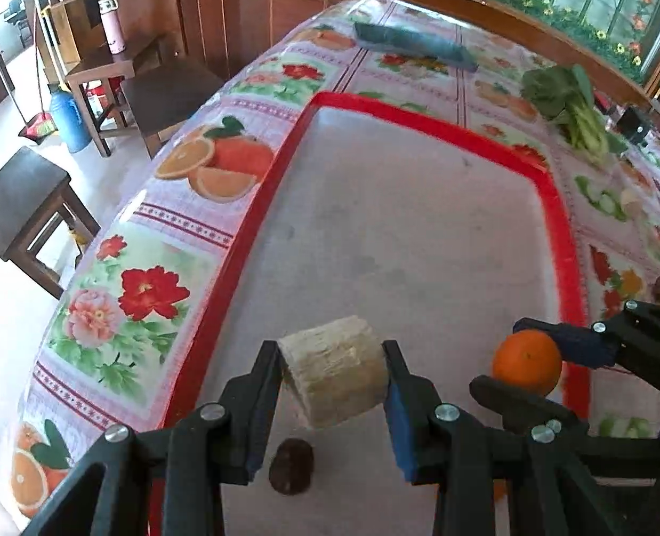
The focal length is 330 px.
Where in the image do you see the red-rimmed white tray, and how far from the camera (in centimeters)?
[439, 217], 21.3 centimeters

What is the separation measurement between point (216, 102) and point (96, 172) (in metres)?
1.349

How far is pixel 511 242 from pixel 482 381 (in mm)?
122

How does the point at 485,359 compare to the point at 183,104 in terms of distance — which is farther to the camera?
the point at 183,104

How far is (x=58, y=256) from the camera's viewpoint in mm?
913

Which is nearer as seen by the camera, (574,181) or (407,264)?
(407,264)

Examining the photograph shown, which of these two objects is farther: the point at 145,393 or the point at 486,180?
the point at 486,180

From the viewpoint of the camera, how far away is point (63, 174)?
1.793 feet

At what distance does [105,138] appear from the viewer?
1246mm

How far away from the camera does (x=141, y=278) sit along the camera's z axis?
0.164 meters

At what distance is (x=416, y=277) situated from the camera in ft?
0.617

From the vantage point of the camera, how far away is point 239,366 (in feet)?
0.501

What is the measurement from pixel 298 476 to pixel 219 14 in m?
1.477

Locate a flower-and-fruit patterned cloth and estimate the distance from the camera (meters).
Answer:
[135, 302], 0.158 meters

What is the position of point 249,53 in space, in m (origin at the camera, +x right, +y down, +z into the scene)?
(-0.354, -0.948, 1.196)

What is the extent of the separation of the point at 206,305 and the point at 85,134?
169.6 centimetres

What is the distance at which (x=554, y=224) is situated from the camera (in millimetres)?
205

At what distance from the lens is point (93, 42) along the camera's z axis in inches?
42.96

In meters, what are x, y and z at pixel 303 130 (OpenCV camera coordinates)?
(-0.019, -0.096, 0.215)

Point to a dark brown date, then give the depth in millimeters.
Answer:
(290, 465), 120 millimeters
